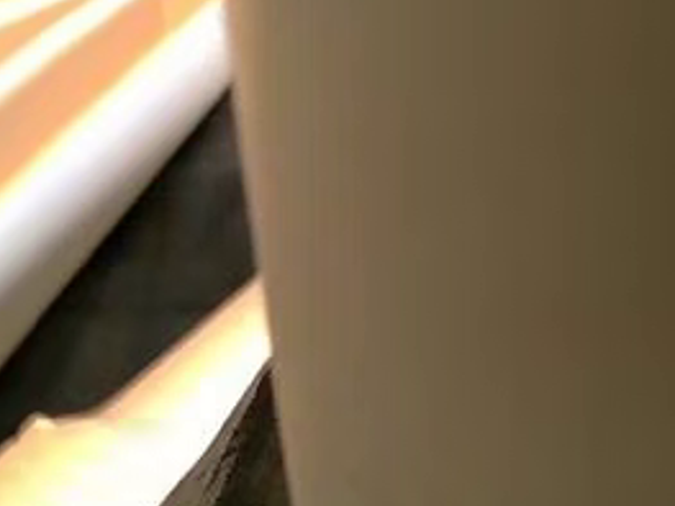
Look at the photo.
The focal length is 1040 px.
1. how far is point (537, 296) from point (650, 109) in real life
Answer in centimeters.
Roughly 1.1cm.
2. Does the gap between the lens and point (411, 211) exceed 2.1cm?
yep
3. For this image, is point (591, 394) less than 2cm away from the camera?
nope
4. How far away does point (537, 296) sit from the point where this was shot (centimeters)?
It's about 5.0cm away.
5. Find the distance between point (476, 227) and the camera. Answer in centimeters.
The camera is 5.0cm from point (476, 227).
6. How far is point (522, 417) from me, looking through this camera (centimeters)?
The camera is 5.3cm from point (522, 417).
